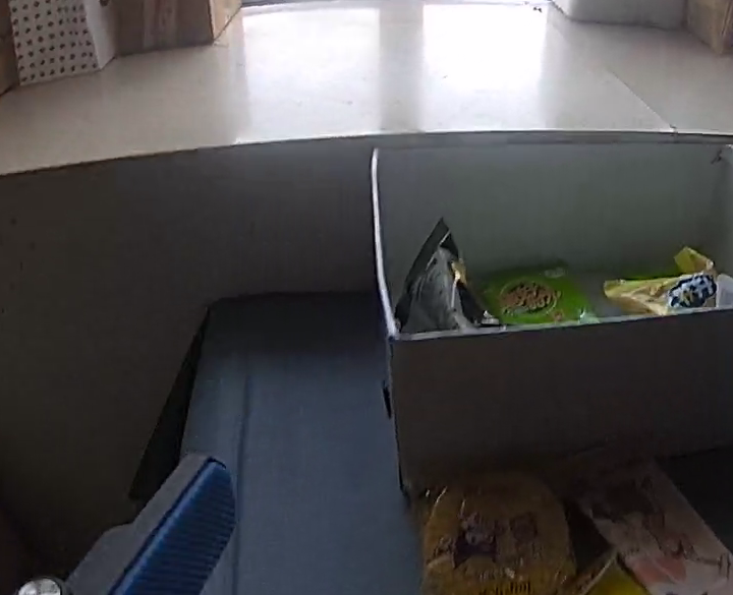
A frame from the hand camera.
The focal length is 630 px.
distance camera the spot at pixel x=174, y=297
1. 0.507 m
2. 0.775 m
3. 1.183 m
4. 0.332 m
1.
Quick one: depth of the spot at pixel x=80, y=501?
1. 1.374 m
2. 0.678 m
2.
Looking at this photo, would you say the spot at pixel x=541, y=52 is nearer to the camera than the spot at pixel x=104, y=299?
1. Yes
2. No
2.
